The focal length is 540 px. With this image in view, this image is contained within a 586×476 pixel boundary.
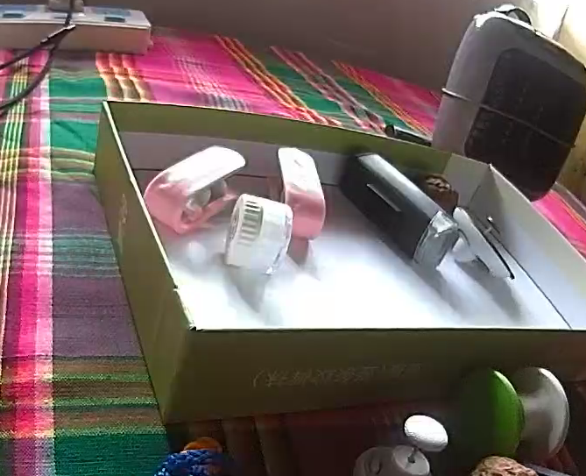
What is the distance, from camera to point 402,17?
68.7cm

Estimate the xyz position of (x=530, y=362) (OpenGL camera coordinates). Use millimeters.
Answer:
(94, -42, -194)

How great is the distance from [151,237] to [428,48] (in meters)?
0.682

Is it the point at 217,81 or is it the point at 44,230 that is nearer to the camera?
the point at 44,230

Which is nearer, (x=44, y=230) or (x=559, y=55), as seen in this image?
(x=44, y=230)

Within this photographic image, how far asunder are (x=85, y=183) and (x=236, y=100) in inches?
6.54

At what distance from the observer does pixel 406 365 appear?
15.9 cm

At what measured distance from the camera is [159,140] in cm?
24.4

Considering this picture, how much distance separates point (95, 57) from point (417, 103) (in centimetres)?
34.9

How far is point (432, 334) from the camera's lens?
0.509ft

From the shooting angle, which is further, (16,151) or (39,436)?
(16,151)

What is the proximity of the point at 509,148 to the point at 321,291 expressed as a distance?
24.9cm

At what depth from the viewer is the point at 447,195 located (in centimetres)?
29.7

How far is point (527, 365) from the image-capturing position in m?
0.194

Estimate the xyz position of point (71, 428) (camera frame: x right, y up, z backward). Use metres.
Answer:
(-0.058, -0.049, -0.127)

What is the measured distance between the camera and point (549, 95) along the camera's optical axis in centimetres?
36.8

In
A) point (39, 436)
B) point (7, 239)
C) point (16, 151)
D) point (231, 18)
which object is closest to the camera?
point (39, 436)

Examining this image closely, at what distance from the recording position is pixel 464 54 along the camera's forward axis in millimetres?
365

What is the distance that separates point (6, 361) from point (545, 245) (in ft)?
0.931

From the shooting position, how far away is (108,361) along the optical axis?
0.150 meters

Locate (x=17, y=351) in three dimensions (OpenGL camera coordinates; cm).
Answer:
(-8.0, -3.1, -14.1)

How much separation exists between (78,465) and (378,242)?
0.596ft

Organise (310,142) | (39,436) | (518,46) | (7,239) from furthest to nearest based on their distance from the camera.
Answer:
(518,46)
(310,142)
(7,239)
(39,436)
